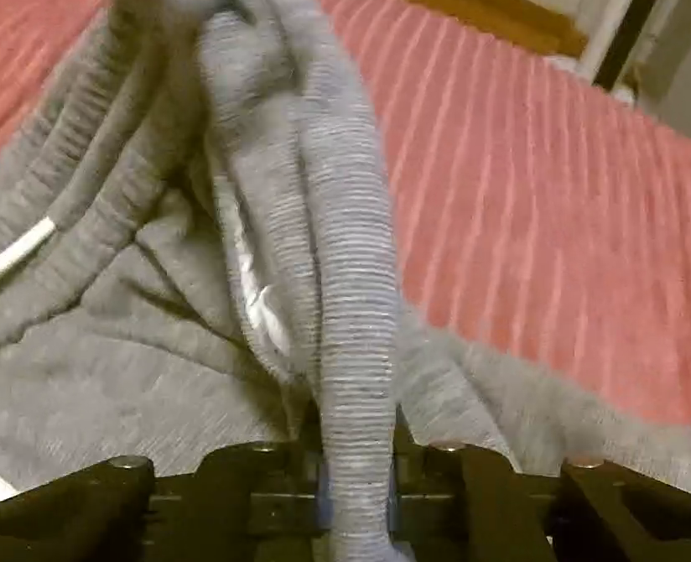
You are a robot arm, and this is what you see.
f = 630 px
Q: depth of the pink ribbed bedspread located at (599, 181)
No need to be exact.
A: 30 centimetres.
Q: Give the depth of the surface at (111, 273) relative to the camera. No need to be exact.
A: 19 centimetres.
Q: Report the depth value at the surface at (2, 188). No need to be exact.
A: 20 centimetres.
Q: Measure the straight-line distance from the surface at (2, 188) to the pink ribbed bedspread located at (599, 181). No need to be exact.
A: 27 centimetres.
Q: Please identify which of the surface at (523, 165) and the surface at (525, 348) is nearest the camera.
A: The surface at (525, 348).
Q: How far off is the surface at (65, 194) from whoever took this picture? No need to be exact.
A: 19 centimetres.
